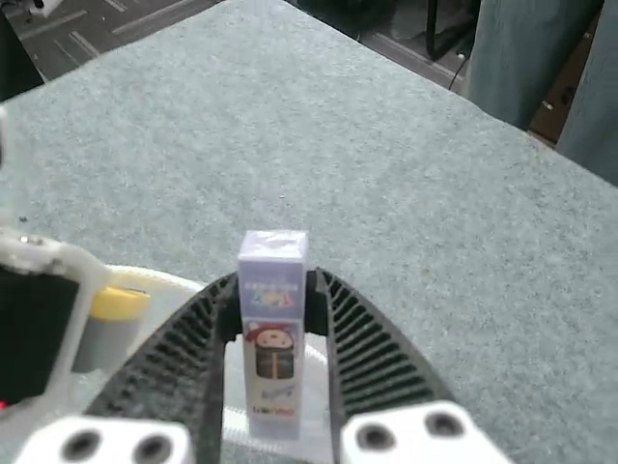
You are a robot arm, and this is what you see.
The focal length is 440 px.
Guess how far the surface at (472, 328) is from the lens. [inches] Answer in JSON.
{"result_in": 13.4}
The surface at (201, 341) and the surface at (137, 249): which of them is farther from the lens? Answer in JSON.
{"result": "surface at (137, 249)"}
Distance of the small eraser at (272, 257) from the lens (inches)? Answer in JSON.
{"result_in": 4.7}
Which is further into the scene, the surface at (548, 393) or the surface at (214, 114)? Answer in JSON.
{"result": "surface at (214, 114)"}
Guess how far the surface at (207, 159) is from the lens. [inches] Answer in JSON.
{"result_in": 18.0}
What is the depth value of the surface at (336, 46) (inches)? Answer in JSON.
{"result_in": 22.1}
What is the true 3D distance from the surface at (207, 159) to the small eraser at (272, 257) (inches)? Answer in JSON.
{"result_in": 14.1}
Could you tell me how far apart the surface at (336, 46) and the surface at (214, 114) really are (inches)? Answer in JSON.
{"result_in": 7.3}
